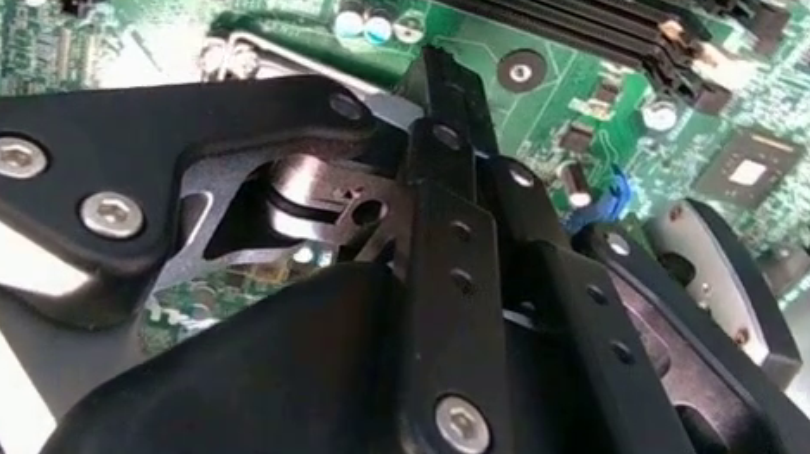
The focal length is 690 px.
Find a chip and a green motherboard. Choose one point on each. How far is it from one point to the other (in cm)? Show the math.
Chip: pixel (759, 159), depth ≈ 18.3 cm
Green motherboard: pixel (163, 23), depth ≈ 16.2 cm
Gap across the image ≈ 15.7 cm
Depth gap = 18.3 − 16.2 = 2.1 cm
Distance = √(gap across the image² + depth gap²) = √(15.7² + 2.1²) = 15.8 cm
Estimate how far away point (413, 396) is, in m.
0.065
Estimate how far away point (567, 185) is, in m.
0.182
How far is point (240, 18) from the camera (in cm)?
16.1
